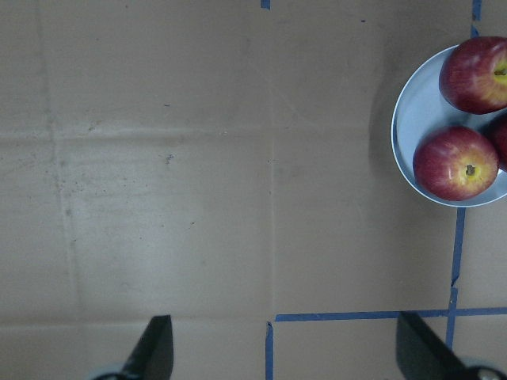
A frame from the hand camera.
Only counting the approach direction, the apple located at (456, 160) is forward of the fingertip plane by 8.7 in.
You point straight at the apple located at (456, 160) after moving 7.5 in right and 2.6 in up.
